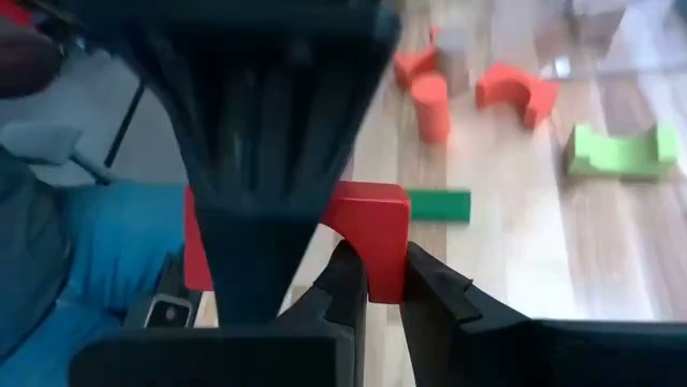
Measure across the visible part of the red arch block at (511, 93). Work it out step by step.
True size ≈ 6.6 cm
Edge pixels: (478, 80), (551, 110)
Size in pixels = √((551 − 478)² + (110 − 80)²) = 79 px
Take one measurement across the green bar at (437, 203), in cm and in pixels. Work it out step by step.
True size ≈ 2.6 cm
Edge pixels: (437, 221), (438, 190)
Size in pixels = √((438 − 437)² + (221 − 190)²) = 31 px
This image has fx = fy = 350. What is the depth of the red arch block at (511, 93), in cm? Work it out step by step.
Distance from the camera = focal length × true size ÷ size in pixels = 350 × 6.6 ÷ 79 = 29.2 cm
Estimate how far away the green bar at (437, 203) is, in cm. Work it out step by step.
Distance from the camera = focal length × true size ÷ size in pixels = 350 × 2.6 ÷ 31 = 29.4 cm
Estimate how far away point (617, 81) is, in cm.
30.2
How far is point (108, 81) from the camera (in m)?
2.063
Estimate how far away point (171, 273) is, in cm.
31.8
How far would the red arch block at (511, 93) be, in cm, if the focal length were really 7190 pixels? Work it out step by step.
Distance from the camera = focal length × true size ÷ size in pixels = 7190 × 6.6 ÷ 79 = 600.7 cm
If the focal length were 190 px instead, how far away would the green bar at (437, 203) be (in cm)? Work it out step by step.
Distance from the camera = focal length × true size ÷ size in pixels = 190 × 2.6 ÷ 31 = 15.9 cm
